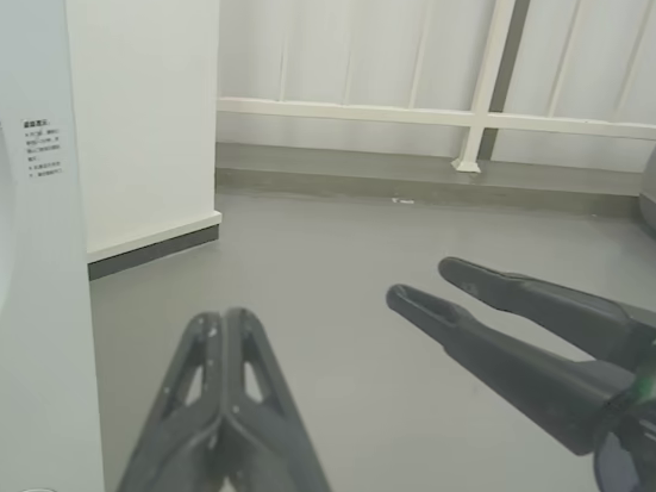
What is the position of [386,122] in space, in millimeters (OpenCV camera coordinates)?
(178, -396, 1965)

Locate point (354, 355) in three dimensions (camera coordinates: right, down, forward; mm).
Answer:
(46, 203, 1091)

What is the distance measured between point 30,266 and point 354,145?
1.630 metres

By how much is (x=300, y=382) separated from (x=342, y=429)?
4.88 inches

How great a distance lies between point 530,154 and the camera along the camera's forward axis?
2.001m

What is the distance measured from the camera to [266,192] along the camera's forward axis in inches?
70.83

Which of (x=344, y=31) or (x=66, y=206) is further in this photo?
(x=344, y=31)

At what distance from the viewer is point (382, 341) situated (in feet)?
3.767

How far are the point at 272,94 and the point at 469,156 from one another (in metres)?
0.657

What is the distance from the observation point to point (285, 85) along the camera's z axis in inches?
76.01

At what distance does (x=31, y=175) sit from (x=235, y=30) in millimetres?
1525

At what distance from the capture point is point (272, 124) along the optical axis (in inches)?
78.37

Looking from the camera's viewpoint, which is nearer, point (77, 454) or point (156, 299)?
point (77, 454)

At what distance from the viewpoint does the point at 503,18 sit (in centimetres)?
178.0

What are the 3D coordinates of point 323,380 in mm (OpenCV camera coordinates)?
(-9, 233, 1012)

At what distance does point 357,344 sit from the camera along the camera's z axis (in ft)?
3.680

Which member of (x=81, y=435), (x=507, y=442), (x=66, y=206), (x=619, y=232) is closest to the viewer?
(x=66, y=206)

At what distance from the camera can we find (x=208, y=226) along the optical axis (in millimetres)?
1418

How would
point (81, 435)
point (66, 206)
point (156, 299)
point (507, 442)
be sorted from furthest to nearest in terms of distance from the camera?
point (156, 299), point (507, 442), point (81, 435), point (66, 206)

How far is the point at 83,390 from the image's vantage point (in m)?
0.562

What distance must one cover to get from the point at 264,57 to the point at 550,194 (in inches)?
37.88

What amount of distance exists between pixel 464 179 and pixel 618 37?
1.839ft

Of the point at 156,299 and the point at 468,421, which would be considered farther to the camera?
the point at 156,299
